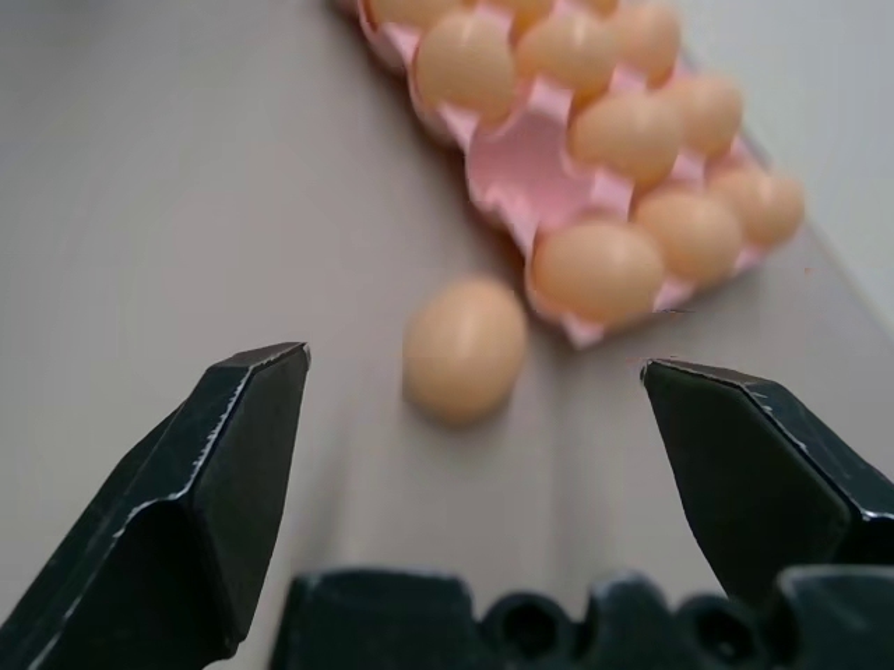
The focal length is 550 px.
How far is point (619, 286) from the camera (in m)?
0.19
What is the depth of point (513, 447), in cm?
18.9
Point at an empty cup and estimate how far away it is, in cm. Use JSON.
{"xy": [524, 155], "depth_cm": 22.8}
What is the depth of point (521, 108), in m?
0.23
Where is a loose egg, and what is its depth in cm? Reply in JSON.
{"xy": [464, 351], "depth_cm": 16.8}
